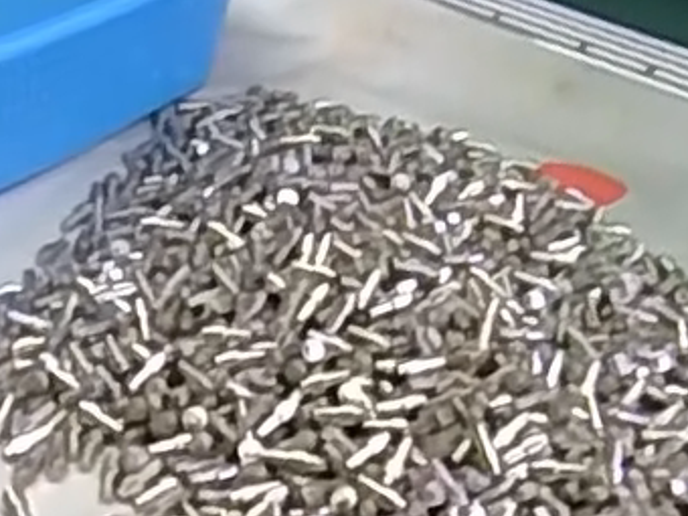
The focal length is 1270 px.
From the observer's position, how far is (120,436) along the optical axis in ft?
1.061

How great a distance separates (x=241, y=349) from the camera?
0.336 metres

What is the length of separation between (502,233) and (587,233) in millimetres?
31

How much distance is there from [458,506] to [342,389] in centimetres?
4.4

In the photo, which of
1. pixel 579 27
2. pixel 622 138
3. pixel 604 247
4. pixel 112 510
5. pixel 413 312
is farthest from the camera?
pixel 579 27

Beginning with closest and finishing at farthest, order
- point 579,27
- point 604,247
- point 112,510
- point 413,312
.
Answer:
point 112,510
point 413,312
point 604,247
point 579,27

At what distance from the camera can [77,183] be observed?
41.1 centimetres

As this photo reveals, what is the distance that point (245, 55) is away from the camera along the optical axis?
49.7 cm

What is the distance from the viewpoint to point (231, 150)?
1.341 ft

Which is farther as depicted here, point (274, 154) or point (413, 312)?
point (274, 154)

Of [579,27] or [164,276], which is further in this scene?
[579,27]

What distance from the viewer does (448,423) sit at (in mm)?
317

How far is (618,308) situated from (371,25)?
0.180m

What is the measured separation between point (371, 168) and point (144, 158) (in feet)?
0.264

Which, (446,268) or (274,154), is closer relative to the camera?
(446,268)

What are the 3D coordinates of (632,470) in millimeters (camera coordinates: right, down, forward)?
(70, 52, 318)

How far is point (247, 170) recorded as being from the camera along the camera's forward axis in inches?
15.67

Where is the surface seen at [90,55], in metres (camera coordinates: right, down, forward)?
(-0.089, -0.071, 0.435)

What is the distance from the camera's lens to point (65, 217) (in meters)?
0.395

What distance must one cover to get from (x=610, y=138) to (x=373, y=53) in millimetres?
95

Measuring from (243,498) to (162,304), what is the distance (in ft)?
0.216

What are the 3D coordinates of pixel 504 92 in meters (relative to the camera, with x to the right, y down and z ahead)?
(0.061, -0.063, 0.480)

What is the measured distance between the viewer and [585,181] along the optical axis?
436 millimetres
